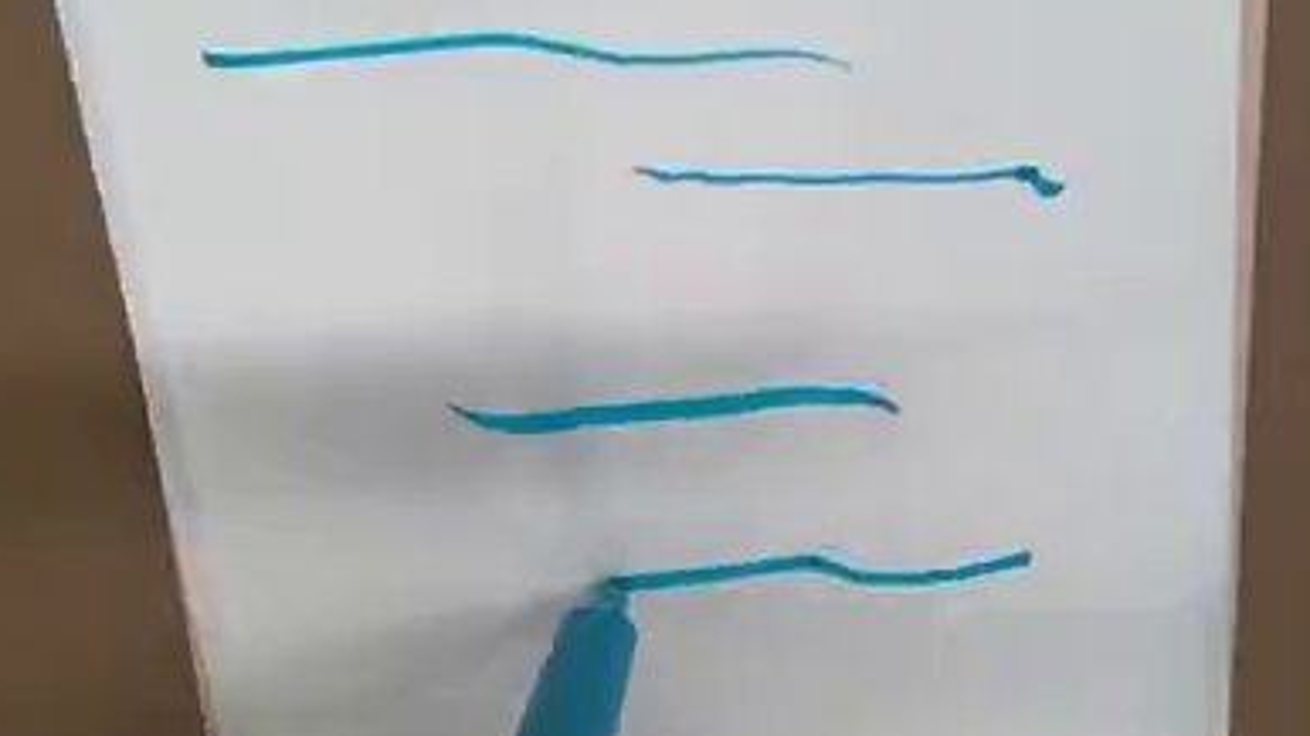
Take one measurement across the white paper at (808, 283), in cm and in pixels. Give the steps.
True span ~ 22.1 cm
Endpoints: (120, 283), (1240, 283)
Span in pixels = 1240 - 120 = 1120 px
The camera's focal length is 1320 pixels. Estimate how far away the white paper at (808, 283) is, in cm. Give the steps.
Depth = focal length * true span / span in pixels = 1320 * 22.1 / 1120 = 26.0 cm
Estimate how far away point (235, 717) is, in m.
0.271
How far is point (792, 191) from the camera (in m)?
0.252
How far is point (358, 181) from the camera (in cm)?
24.4
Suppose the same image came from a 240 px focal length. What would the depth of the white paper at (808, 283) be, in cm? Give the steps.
Depth = focal length * true span / span in pixels = 240 * 22.1 / 1120 = 4.7 cm
